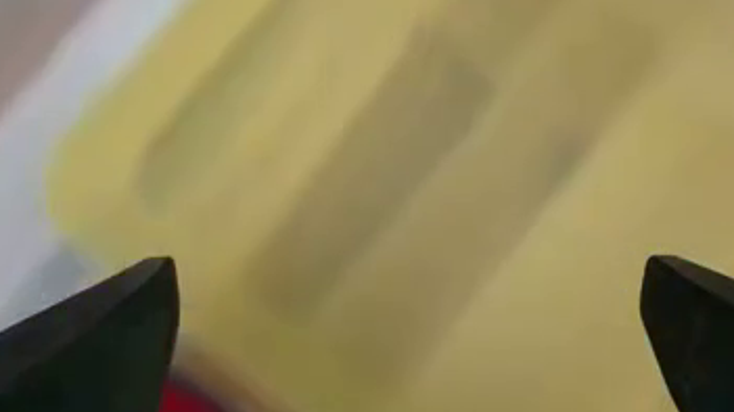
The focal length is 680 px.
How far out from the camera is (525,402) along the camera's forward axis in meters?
0.267

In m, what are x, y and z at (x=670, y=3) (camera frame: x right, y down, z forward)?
(0.119, -0.080, 0.264)

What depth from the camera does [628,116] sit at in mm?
264

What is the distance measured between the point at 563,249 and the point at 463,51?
85mm

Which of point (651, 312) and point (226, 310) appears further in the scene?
point (226, 310)

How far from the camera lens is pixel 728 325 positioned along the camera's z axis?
0.287ft

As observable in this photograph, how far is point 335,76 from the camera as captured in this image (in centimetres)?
24.7

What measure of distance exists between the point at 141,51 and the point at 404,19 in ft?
0.315

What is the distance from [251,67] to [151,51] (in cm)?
3.6

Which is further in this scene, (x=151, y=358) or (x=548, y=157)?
(x=548, y=157)

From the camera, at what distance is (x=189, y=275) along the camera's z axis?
24.5 cm

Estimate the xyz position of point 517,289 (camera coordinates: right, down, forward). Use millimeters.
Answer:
(57, 32, 263)

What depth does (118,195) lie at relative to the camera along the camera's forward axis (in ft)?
0.785

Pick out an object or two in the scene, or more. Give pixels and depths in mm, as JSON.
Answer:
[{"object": "yellow tray", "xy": [513, 105], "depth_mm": 257}]

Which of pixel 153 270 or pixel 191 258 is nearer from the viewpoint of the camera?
pixel 153 270

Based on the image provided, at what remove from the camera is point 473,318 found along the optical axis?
0.857 feet

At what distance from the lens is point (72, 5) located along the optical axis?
23.2 centimetres

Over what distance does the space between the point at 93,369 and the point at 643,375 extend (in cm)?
24.5
